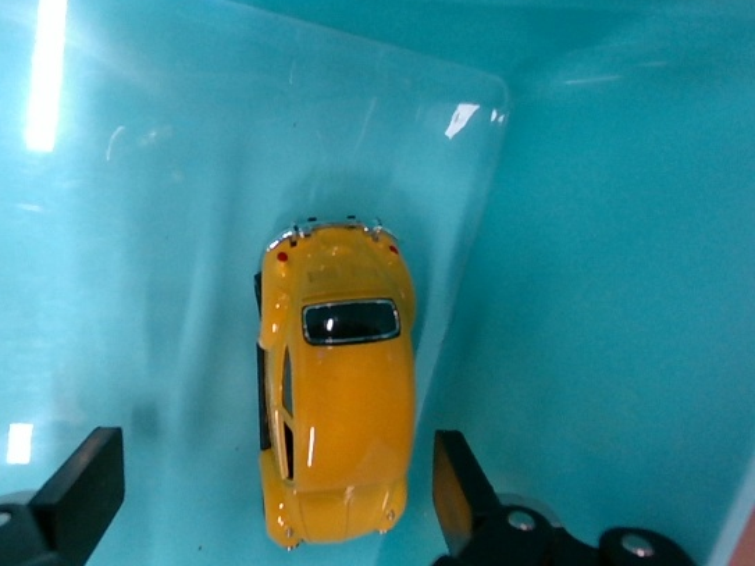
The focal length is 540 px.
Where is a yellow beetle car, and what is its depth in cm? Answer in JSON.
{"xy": [338, 416], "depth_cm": 13.6}
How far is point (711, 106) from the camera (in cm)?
10.7
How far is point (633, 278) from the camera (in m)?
0.118
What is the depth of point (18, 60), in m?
0.138
